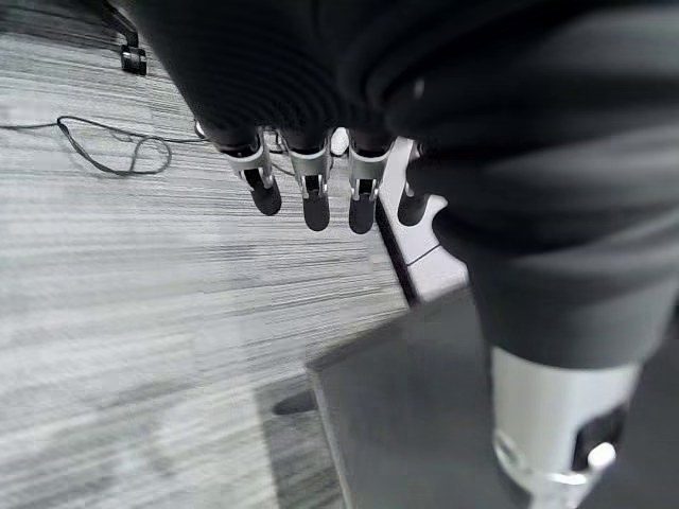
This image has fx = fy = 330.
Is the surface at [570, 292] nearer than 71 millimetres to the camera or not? yes
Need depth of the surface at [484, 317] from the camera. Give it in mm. 73 millimetres
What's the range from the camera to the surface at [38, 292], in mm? 496 millimetres
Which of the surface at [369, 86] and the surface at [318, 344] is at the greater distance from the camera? the surface at [318, 344]
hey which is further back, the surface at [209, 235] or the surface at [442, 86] the surface at [209, 235]
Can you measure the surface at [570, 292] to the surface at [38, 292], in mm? 664 millimetres
